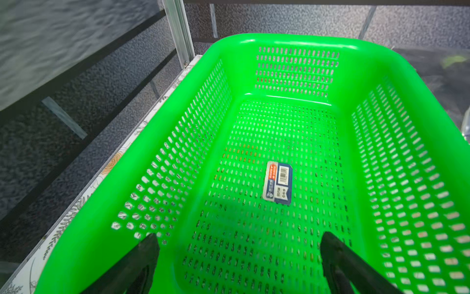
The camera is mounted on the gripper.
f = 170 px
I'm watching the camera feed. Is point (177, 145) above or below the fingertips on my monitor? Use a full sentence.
Point (177, 145) appears above the fingertips in the picture.
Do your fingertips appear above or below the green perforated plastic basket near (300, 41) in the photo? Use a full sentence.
The fingertips appear below the green perforated plastic basket near (300, 41) in the photo.
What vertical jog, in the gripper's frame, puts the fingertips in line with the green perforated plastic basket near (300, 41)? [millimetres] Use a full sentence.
In the tool frame, the up-or-down offset from the tool line to the green perforated plastic basket near (300, 41) is 108 mm up.
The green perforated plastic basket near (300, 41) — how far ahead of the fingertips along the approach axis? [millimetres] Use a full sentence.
Depth-wise, along the approach, the green perforated plastic basket near (300, 41) lies in front of the fingers by 238 mm.
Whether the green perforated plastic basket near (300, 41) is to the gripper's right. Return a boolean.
true
